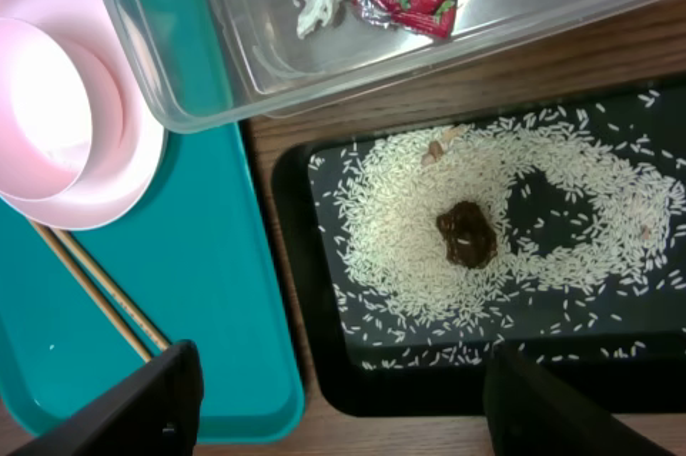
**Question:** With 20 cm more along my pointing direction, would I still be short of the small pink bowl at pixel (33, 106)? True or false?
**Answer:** true

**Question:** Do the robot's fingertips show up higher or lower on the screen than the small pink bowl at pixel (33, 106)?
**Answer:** In the image, the robot's fingertips appear lower than the small pink bowl at pixel (33, 106).

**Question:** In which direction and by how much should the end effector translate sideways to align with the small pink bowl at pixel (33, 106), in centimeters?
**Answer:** Something like 23.7 cm left.

